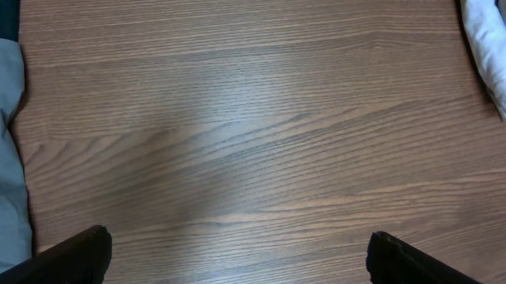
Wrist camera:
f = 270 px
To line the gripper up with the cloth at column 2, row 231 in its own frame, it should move 25.9 cm left and 13.8 cm down.
